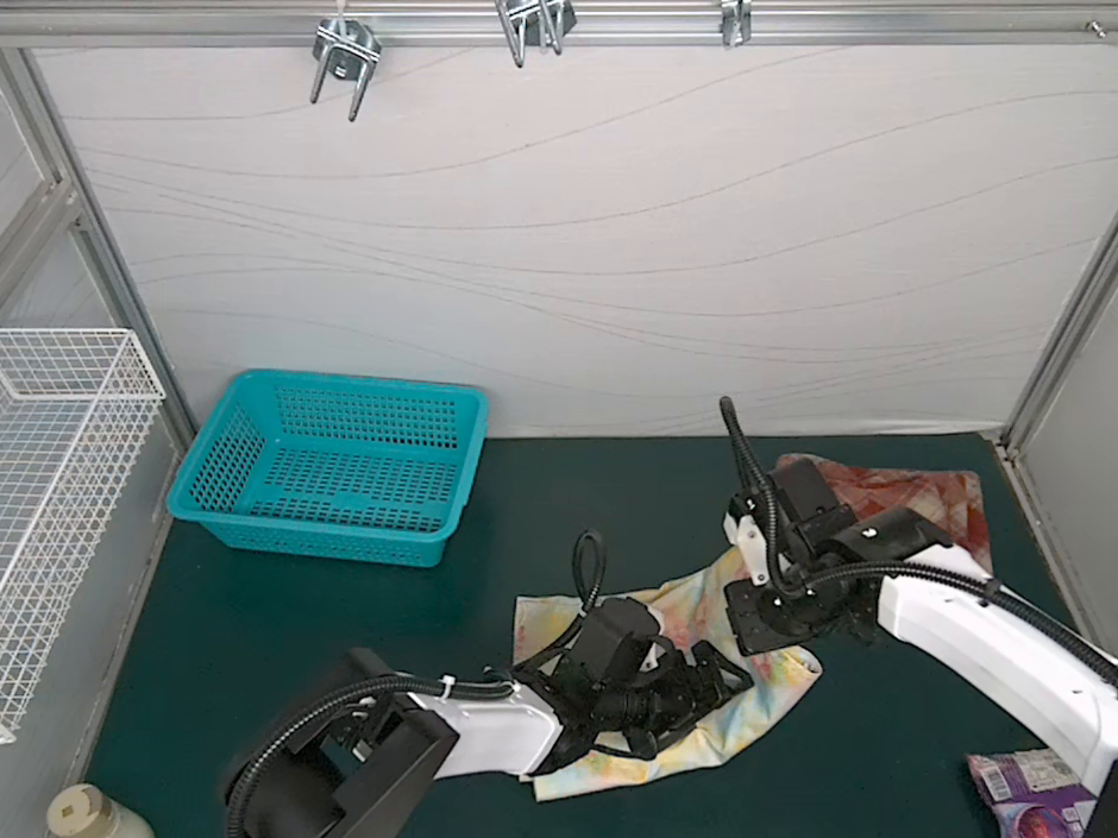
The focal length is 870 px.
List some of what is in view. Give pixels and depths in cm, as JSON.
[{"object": "teal plastic basket", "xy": [326, 467], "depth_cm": 120.5}]
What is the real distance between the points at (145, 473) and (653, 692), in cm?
77.0
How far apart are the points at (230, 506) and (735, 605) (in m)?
0.695
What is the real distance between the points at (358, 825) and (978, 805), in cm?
69.3
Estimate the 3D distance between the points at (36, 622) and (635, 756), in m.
0.529
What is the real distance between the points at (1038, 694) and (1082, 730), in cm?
3.3
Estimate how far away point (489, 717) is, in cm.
60.7
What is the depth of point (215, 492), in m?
1.106
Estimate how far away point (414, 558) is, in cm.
106.7
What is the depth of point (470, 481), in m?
1.055
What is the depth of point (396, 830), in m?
0.514
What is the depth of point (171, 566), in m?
1.103
